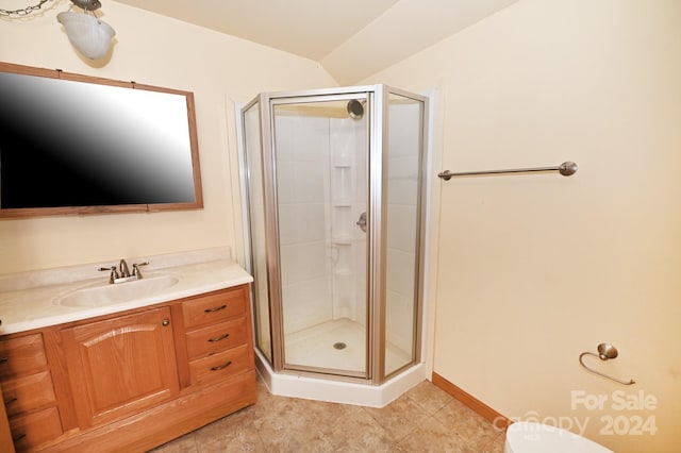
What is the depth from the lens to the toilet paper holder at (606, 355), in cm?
110.2
